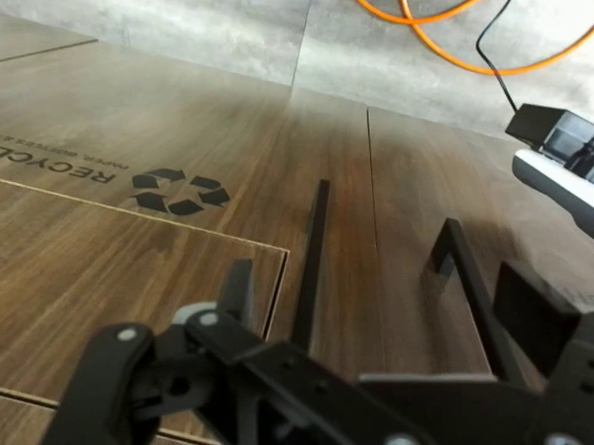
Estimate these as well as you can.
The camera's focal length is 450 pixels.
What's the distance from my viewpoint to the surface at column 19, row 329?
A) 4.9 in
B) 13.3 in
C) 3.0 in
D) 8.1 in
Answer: D
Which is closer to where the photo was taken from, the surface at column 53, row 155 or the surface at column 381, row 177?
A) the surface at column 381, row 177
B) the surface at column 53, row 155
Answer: B
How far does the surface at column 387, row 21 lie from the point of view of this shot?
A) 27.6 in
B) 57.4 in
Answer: A
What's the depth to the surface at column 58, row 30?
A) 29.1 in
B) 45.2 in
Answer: A
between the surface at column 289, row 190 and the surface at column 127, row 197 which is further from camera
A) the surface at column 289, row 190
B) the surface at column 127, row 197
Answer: A
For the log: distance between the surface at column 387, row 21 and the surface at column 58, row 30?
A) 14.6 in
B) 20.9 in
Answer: B
